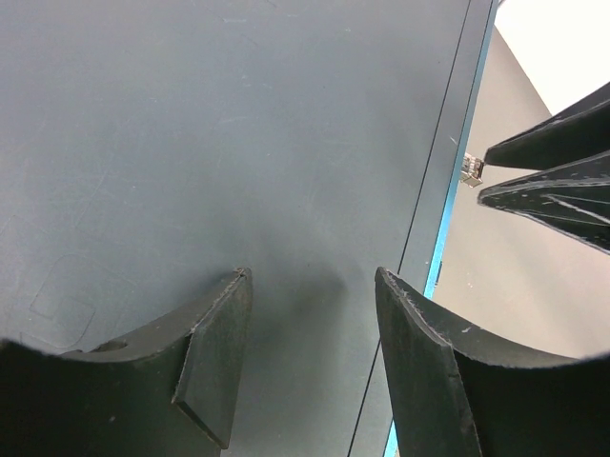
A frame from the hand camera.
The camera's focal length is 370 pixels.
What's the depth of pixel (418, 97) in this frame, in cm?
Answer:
20.4 cm
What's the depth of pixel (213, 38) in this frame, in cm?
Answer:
17.5 cm
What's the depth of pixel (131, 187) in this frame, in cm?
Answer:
14.9 cm
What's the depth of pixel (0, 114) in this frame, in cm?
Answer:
14.0 cm
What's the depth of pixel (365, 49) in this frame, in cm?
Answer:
20.1 cm
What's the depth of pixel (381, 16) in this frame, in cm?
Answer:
20.9 cm
